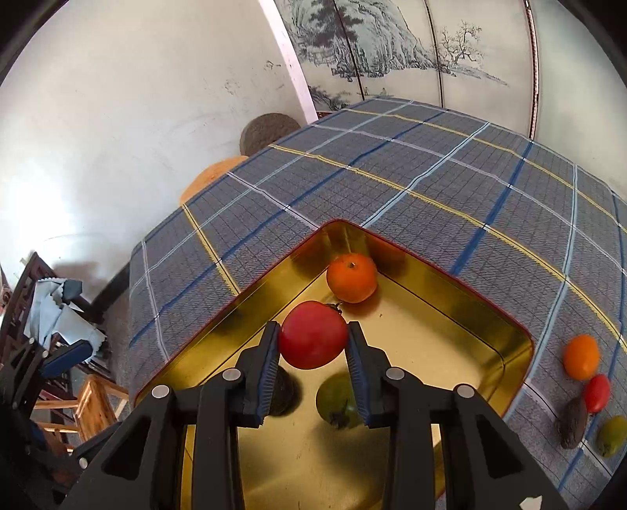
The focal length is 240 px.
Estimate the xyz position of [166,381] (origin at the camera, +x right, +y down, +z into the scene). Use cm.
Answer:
(-11.7, 9.2, 15.2)

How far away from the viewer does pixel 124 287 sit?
1.403 m

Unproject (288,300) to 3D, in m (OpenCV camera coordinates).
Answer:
(-0.020, 0.029, 0.205)

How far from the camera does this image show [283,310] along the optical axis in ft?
0.677

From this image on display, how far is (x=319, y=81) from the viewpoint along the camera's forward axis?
4.056 feet

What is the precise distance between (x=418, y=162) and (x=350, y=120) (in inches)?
9.59

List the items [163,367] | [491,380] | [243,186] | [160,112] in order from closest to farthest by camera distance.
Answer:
[491,380]
[163,367]
[243,186]
[160,112]

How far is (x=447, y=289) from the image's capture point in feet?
0.448

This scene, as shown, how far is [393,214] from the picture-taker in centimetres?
24.3

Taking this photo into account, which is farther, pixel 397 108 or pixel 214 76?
pixel 214 76

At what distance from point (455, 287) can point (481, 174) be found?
0.730 ft

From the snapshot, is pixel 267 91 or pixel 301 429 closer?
pixel 301 429

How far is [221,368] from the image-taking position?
0.615 feet

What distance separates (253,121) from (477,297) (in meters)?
1.640

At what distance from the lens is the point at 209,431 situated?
0.164 feet

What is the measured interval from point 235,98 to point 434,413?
1708mm

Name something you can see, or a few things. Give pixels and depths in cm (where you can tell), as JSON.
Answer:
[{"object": "orange fruit", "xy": [581, 356]}, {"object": "red tomato", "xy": [312, 334], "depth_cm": 10.5}, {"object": "small red fruit", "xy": [597, 393]}, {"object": "green fruit", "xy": [611, 436]}, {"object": "dark brown wrinkled fruit", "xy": [280, 396], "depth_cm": 14.4}]

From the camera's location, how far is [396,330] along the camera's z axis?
0.168m
